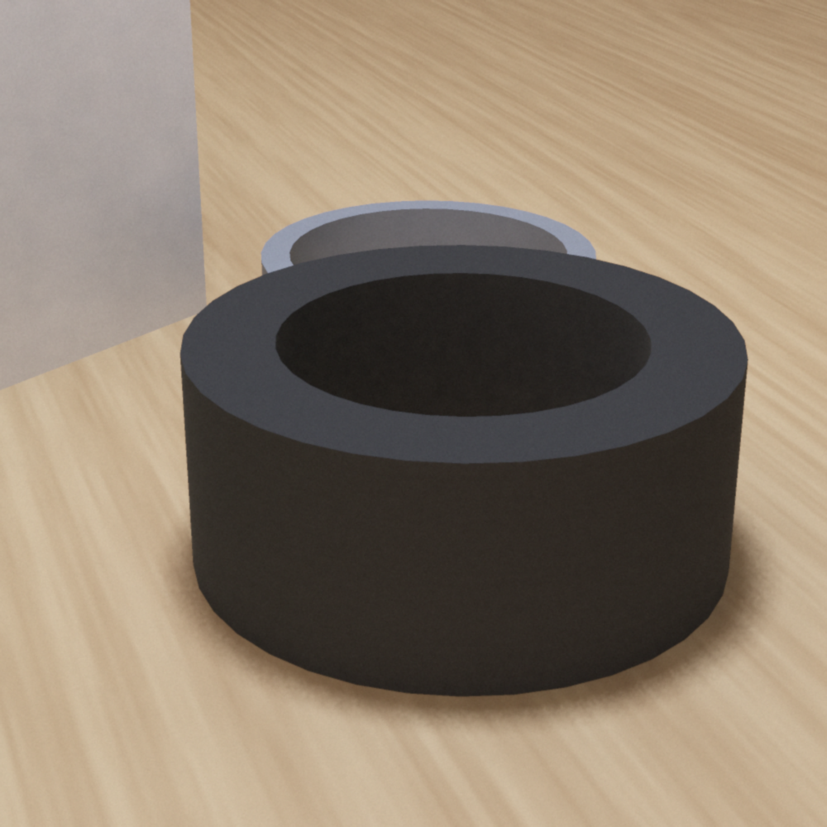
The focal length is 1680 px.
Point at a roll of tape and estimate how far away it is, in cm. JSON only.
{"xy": [462, 502], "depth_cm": 29.3}
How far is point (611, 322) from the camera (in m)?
0.361
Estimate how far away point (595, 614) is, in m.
0.308
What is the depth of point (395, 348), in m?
0.380
